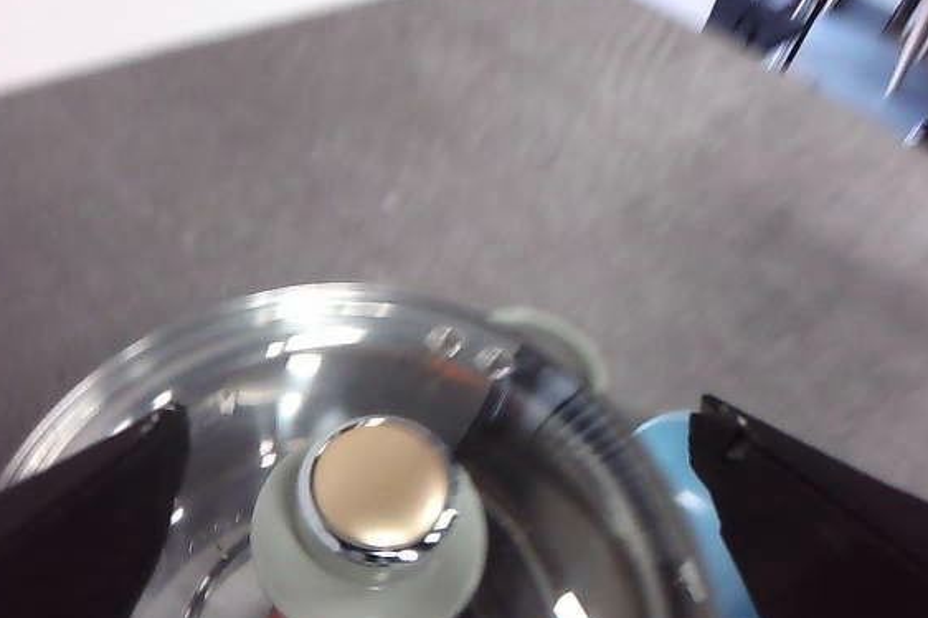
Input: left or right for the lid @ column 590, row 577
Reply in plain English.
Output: The lateral correction needed for the lid @ column 590, row 577 is to the right.
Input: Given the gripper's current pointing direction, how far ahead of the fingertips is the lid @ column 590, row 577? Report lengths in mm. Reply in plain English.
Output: In the pointing direction, the distance still to close between the jaws and the lid @ column 590, row 577 is 132 millimeters.
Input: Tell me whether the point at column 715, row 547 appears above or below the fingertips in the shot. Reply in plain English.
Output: In the shot, the point at column 715, row 547 is below the fingertips.
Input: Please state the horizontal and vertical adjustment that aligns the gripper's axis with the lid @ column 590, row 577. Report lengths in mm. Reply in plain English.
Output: The alignment correction needed for the lid @ column 590, row 577 in the gripper's frame is 61 millimeters to the right and 155 millimeters down.
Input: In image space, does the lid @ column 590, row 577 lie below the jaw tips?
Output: Yes.
